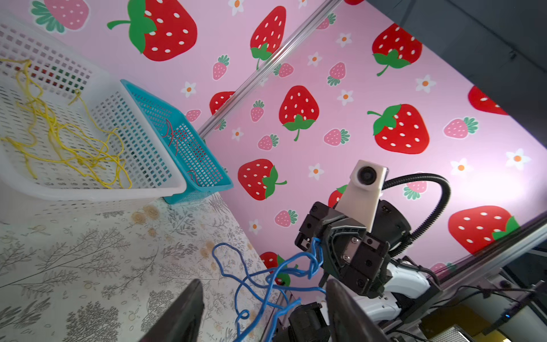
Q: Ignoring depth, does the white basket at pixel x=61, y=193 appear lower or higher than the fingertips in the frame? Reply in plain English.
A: In the frame, the white basket at pixel x=61, y=193 appears higher than the fingertips.
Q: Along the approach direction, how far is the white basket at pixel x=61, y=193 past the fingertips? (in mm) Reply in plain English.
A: About 118 millimeters, forward only.
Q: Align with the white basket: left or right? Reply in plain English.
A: Left, as far as I can tell.
